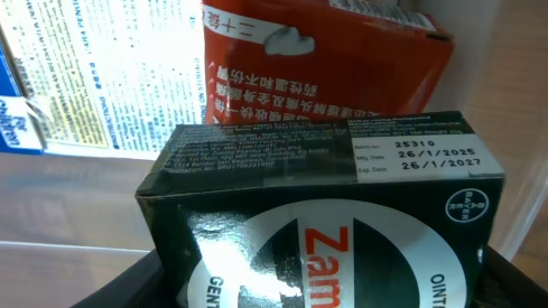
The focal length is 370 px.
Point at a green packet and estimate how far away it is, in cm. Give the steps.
Location: (319, 218)
Endpoints: (147, 225), (494, 218)
Size in pixels = √((494 − 147)² + (225 − 218)²) = 347 px
Physical size ≈ 6.4 cm
Depth = focal length × physical size / size in pixels = 370 × 6.4 / 347 = 6.8 cm
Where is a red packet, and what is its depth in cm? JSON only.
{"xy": [322, 54], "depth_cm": 10.8}
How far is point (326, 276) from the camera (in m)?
0.072
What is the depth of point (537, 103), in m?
0.180
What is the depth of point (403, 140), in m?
0.074
